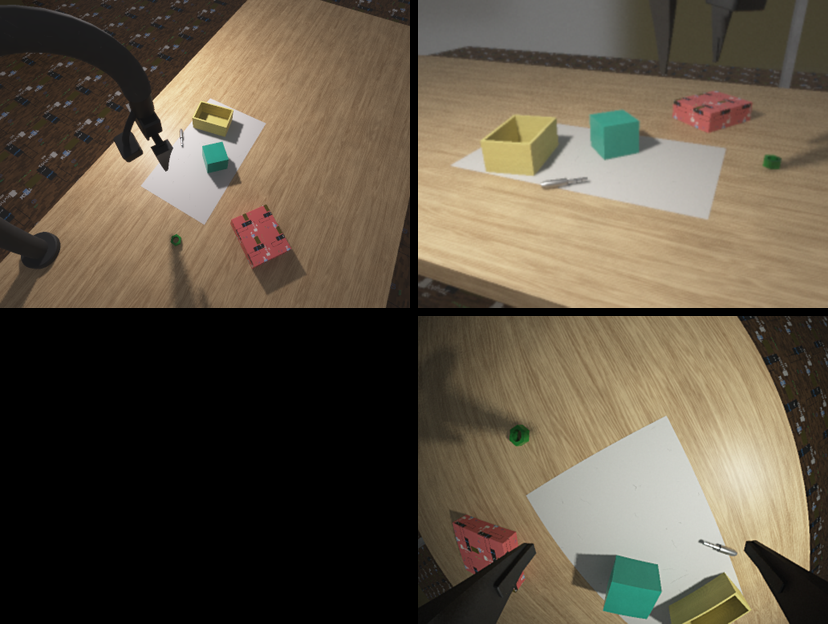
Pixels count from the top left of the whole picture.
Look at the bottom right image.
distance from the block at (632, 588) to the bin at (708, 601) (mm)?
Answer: around 134 millimetres
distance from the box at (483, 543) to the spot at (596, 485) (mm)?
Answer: around 214 millimetres
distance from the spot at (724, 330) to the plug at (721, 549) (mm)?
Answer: around 318 millimetres
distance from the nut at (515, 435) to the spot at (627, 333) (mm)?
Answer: around 203 millimetres
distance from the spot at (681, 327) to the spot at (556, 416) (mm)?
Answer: around 205 millimetres
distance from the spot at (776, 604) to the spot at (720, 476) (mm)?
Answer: around 383 millimetres
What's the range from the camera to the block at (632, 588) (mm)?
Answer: around 211 millimetres
